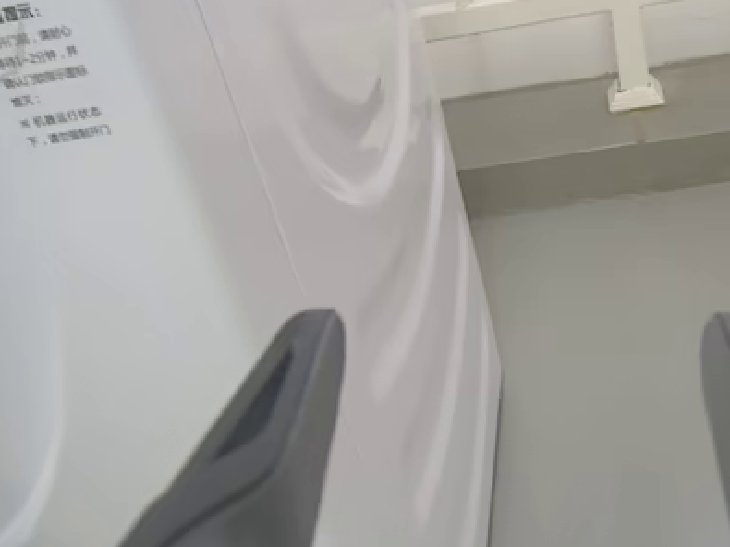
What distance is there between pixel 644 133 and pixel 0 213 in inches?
36.98

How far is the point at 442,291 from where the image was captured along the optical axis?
2.242ft

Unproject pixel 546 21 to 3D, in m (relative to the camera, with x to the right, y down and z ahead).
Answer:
(0.248, -0.343, 1.216)

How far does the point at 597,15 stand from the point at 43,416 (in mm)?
1060

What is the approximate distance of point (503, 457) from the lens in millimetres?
810

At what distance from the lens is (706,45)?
1258 millimetres

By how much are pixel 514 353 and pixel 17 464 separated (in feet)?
1.96

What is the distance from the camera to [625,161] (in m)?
1.14

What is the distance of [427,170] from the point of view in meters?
0.69

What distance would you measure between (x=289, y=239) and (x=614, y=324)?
2.029 ft

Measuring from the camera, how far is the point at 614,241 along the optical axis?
3.494ft

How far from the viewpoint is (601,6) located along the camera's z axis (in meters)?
1.18

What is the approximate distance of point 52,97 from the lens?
31.2 cm

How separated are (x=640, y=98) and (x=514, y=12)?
20.9 cm

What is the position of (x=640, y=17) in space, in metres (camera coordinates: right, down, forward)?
(0.372, -0.346, 1.186)

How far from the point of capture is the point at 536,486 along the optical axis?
769mm

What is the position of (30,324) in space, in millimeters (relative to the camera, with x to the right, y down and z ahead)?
(-129, 20, 379)
